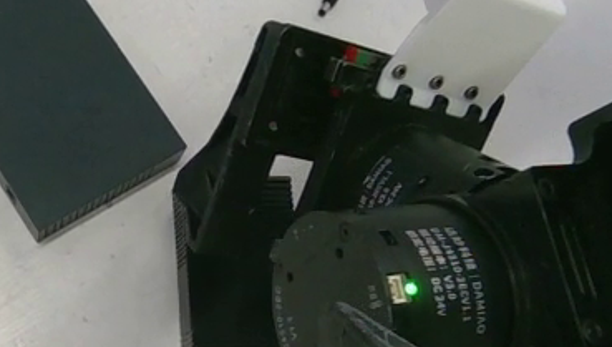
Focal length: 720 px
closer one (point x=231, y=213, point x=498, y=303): point x=498, y=303
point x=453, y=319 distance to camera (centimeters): 18.1
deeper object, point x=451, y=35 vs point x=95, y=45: point x=95, y=45
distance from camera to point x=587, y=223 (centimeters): 21.1
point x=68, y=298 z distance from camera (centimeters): 38.0
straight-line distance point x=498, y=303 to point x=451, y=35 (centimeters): 13.0
